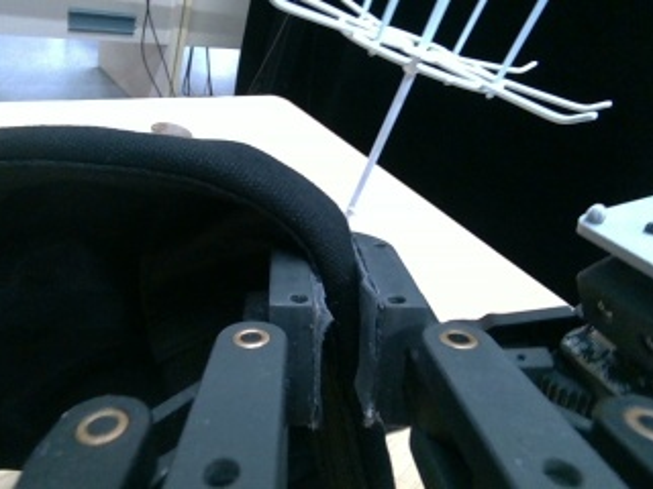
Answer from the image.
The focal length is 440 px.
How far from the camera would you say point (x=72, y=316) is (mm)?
Approx. 171 millimeters
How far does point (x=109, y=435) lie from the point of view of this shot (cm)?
Approx. 5.2 centimeters
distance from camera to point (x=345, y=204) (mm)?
Approx. 507 millimeters
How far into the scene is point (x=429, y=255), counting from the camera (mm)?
Approx. 489 millimeters
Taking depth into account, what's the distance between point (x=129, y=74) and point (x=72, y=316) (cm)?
Approx. 180.5 centimeters
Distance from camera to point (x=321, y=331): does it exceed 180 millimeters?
No
